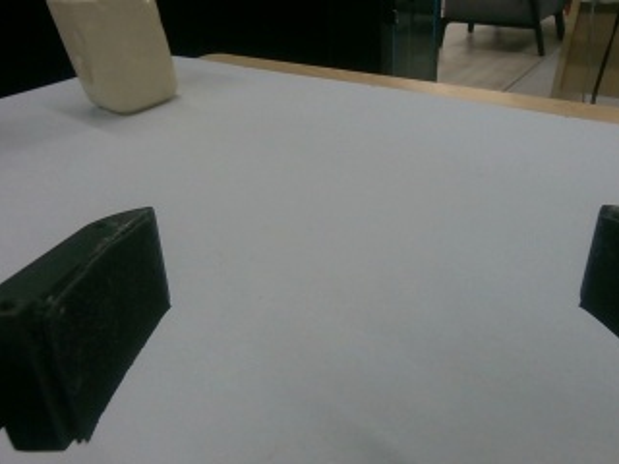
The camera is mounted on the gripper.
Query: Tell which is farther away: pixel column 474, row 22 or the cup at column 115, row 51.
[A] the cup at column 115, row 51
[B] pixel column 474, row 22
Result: B
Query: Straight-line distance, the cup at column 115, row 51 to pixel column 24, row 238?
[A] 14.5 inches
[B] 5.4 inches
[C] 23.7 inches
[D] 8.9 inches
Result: D
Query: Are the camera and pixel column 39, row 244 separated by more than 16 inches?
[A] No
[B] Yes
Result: A
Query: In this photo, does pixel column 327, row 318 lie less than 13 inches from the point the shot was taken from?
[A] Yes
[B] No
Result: A
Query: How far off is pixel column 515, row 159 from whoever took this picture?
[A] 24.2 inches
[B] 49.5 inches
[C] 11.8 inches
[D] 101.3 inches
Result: C
